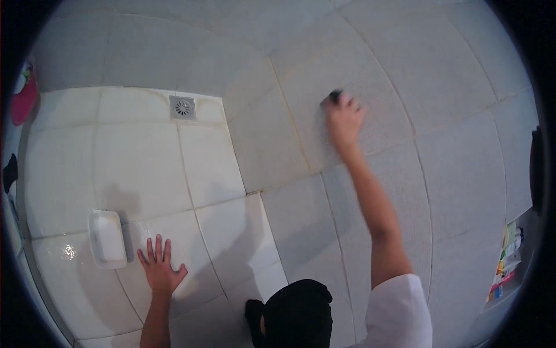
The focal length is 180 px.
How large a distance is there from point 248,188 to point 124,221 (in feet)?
1.505

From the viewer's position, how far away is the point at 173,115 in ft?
1.791

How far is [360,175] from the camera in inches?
13.57

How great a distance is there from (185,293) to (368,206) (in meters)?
0.523

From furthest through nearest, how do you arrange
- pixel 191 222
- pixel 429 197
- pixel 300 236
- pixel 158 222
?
pixel 300 236
pixel 191 222
pixel 158 222
pixel 429 197

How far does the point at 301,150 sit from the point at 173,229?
444mm

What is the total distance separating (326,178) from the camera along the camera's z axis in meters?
0.543

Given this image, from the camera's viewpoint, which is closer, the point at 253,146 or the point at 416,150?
the point at 416,150

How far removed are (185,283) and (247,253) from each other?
0.848 ft

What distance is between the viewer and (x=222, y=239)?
545 millimetres

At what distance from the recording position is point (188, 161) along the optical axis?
0.538 m

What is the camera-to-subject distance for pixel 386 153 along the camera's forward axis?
0.402 m

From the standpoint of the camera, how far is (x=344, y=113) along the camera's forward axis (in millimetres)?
364

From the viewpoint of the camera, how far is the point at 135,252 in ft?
1.079

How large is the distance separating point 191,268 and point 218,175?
1.088 ft

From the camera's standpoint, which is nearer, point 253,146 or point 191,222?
point 191,222

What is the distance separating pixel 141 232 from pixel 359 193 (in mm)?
551

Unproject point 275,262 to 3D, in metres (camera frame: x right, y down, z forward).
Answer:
(0.010, 0.373, 0.664)

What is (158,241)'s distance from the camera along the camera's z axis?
1.266 ft

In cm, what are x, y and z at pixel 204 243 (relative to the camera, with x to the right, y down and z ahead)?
(-21.6, 22.5, 49.5)

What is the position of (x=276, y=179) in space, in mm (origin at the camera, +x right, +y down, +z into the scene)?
(10, 28, 582)

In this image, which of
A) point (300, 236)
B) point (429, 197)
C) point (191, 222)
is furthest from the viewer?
point (300, 236)
